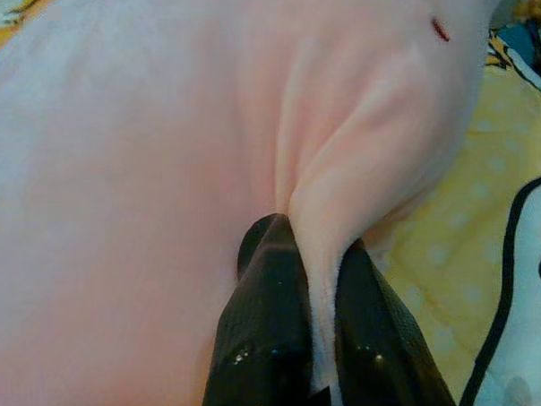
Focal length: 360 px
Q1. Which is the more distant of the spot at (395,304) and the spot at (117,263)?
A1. The farther one is the spot at (117,263).

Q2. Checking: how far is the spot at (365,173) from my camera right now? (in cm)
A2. Depth: 8.1 centimeters.

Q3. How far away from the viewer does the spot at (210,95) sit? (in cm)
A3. Somewhere near 11.8 centimeters.

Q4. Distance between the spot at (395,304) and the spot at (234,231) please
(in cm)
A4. Estimated: 5.1 centimeters.

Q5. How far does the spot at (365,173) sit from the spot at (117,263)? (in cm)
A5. Roughly 6.5 centimeters in a straight line.

